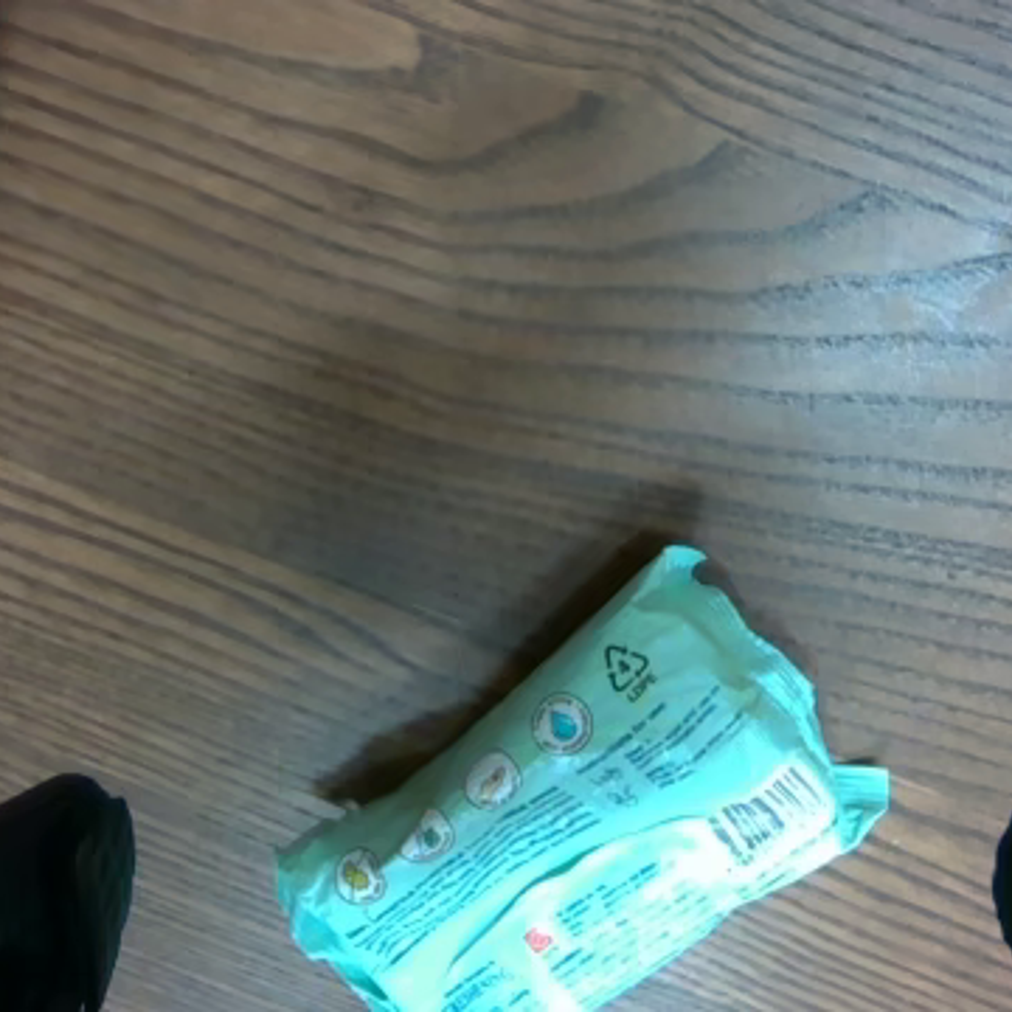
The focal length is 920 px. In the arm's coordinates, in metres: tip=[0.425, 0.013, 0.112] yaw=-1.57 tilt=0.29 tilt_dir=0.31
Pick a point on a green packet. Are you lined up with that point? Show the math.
Green packet: at (639, 796)
Going straight down, the gripper lands at: (596, 563)
Offset right in the picture: about 0.012 m
Offset up in the picture: about -0.044 m
Picture right, in the arm's axes = (cos(yaw), sin(yaw)) = (cos(-1.57), sin(-1.57)) = (0.001, -1.000)
Picture up, in the arm's axes = (-sin(yaw), cos(yaw)) = (1.000, 0.001)
Move = offset right * picture right + offset up * picture up = 0.012 * (0.001, -1.000) + (-0.044) * (1.000, 0.001) = (-0.044, -0.012) m
New position = tip + move = (0.425, 0.013) + (-0.044, -0.012) = (0.381, 0.001) m
Distance to move = sqrt((-0.044)^2 + (-0.012)^2) = 0.046 m
Lined up (within 0.02 m)? 0.046 >= 0.02, so no
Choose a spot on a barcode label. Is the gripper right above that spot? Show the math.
Barcode label: at (782, 816)
Going straight down, the gripper lands at: (596, 563)
Offset right in the picture: about 0.043 m
Offset up in the picture: about -0.050 m
Picture right, in the arm's axes = (cos(yaw), sin(yaw)) = (cos(-1.57), sin(-1.57)) = (0.001, -1.000)
Picture up, in the arm's axes = (-sin(yaw), cos(yaw)) = (1.000, 0.001)
Move = offset right * picture right + offset up * picture up = 0.043 * (0.001, -1.000) + (-0.050) * (1.000, 0.001) = (-0.050, -0.043) m
New position = tip + move = (0.425, 0.013) + (-0.050, -0.043) = (0.375, -0.030) m
Distance to move = sqrt((-0.050)^2 + (-0.043)^2) = 0.066 m
Lined up (within 0.02 m)? 0.066 >= 0.02, so no
